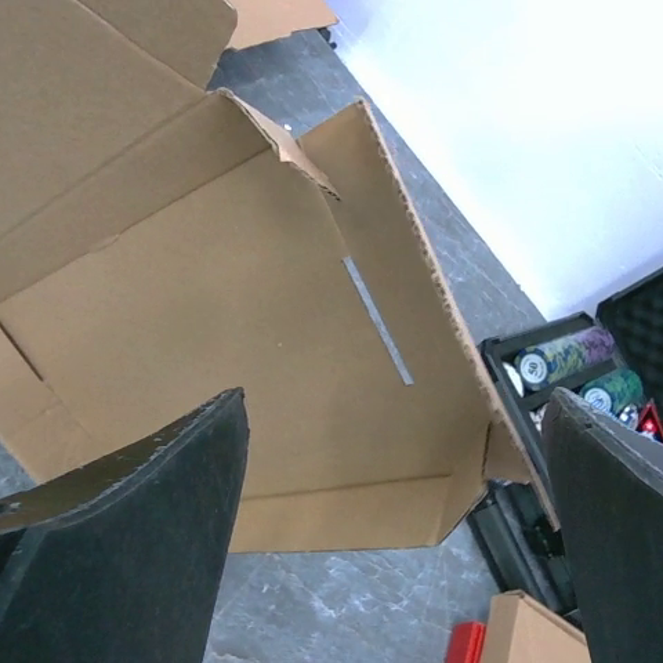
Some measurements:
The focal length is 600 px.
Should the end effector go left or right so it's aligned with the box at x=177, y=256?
left
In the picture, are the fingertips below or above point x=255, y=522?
above
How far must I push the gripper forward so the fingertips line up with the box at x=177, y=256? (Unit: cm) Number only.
8.2
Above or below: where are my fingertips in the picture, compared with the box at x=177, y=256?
below
